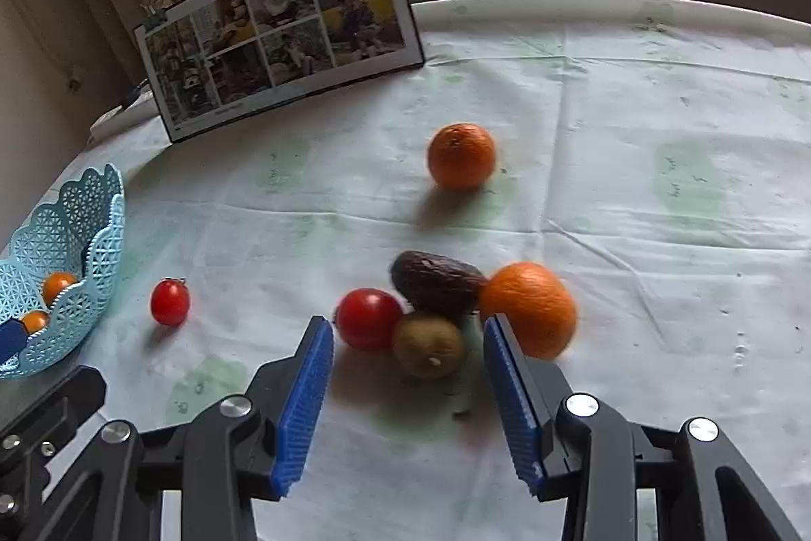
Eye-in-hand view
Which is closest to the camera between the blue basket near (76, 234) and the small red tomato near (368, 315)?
The small red tomato.
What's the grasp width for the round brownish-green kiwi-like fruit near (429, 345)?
28 mm.
